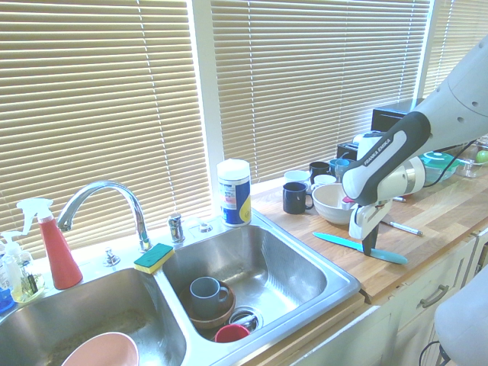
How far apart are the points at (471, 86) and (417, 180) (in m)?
0.259
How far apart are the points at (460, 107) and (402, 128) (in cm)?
8.8
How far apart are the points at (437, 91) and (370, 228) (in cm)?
39.8
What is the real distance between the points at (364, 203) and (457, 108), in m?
0.254
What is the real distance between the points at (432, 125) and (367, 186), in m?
0.173
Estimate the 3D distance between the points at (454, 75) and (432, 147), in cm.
11.5
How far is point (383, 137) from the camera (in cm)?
56.3
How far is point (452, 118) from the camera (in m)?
0.466
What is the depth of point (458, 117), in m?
0.460
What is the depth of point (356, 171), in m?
0.637
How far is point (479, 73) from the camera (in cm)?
41.3
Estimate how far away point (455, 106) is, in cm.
45.7
